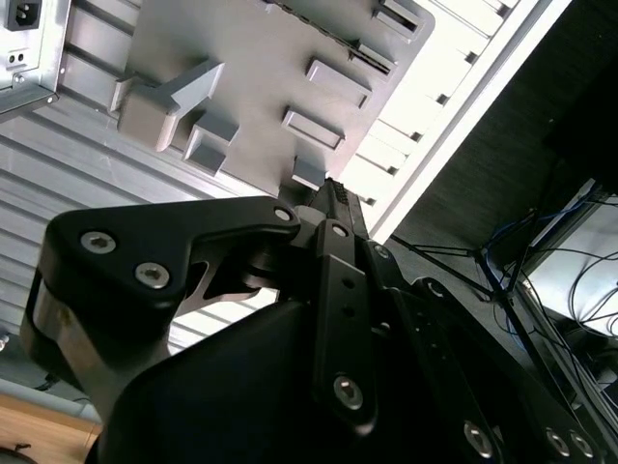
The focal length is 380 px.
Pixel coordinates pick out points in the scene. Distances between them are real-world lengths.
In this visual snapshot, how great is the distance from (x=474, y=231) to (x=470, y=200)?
134 mm

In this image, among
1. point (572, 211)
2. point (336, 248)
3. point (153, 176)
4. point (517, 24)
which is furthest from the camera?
point (572, 211)

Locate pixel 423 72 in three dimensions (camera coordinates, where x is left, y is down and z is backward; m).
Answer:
(-0.101, -0.137, -0.332)

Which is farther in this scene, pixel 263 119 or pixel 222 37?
pixel 263 119

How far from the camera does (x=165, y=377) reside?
0.061 meters

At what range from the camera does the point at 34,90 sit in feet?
1.077

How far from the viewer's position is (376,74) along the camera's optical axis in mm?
326

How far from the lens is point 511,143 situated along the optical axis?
1.210 metres

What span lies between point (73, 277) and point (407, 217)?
1350 mm

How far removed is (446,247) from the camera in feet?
4.318

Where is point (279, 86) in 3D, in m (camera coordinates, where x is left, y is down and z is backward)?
(0.025, -0.125, -0.336)

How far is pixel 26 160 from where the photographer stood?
0.391 metres

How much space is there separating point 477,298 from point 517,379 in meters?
1.583

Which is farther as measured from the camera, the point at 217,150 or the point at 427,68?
the point at 217,150

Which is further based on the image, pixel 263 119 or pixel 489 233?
pixel 489 233

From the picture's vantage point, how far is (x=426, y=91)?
34.0cm

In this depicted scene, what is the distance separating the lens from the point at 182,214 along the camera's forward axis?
0.096 m

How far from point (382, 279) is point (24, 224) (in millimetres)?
472

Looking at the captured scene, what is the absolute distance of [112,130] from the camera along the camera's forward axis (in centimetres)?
37.1

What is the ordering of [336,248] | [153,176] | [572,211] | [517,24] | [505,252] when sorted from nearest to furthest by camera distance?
[336,248]
[517,24]
[153,176]
[572,211]
[505,252]

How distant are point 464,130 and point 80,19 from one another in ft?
1.157

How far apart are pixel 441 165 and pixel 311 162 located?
128 mm

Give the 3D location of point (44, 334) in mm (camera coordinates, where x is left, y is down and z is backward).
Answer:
(57, 23, -83)
